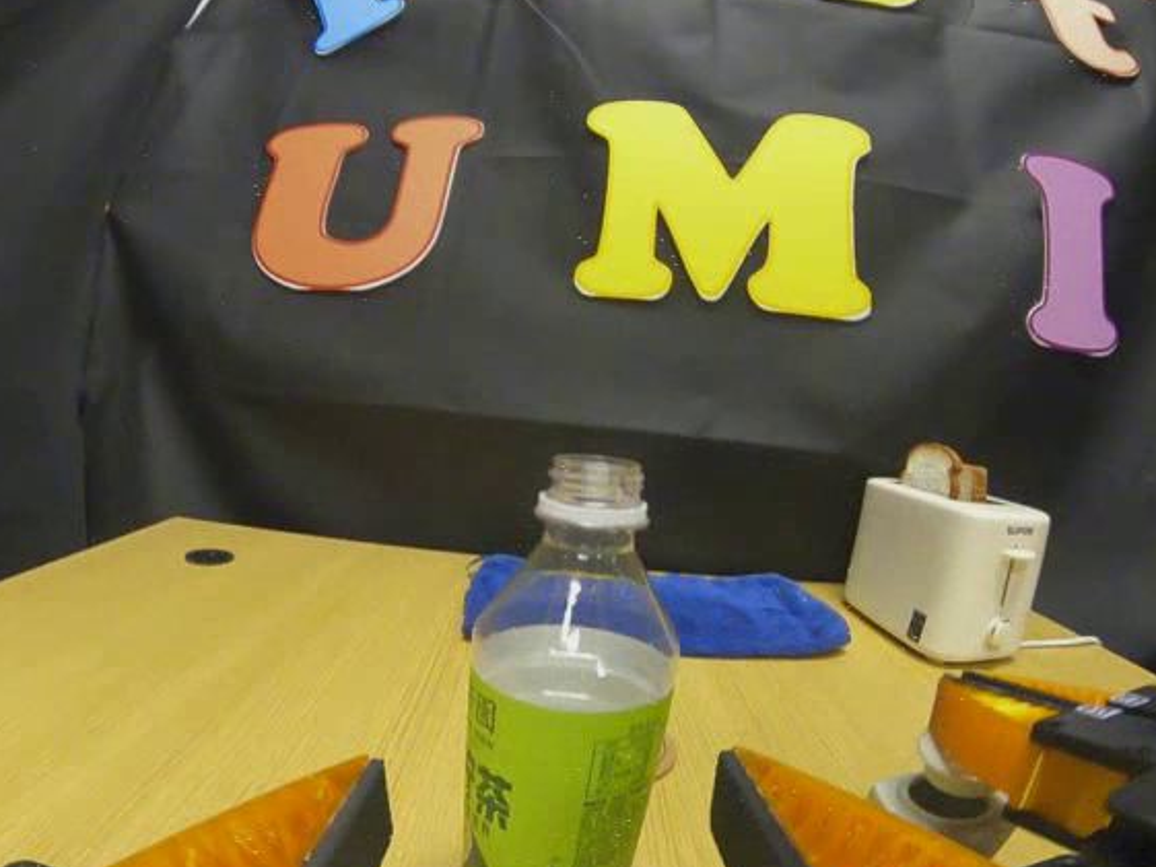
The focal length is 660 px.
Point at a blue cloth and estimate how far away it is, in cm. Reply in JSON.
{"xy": [744, 616], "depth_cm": 53.9}
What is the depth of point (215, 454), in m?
0.764
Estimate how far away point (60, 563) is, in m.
0.525
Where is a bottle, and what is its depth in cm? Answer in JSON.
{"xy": [571, 684], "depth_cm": 15.2}
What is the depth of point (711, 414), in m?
0.668
